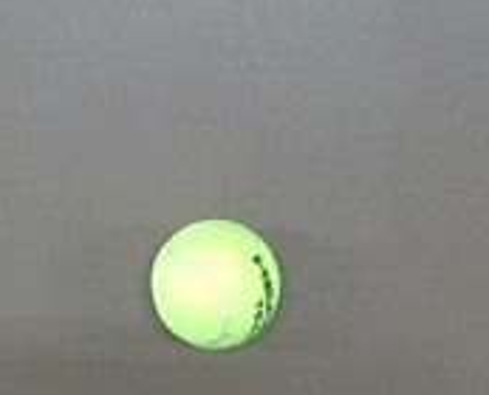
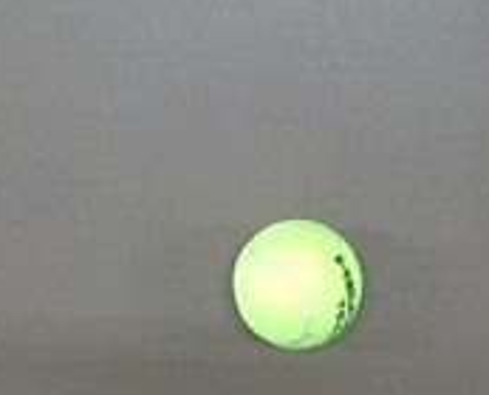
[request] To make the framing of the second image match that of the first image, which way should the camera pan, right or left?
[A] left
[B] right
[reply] B
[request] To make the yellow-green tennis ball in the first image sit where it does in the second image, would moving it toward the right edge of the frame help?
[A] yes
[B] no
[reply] A
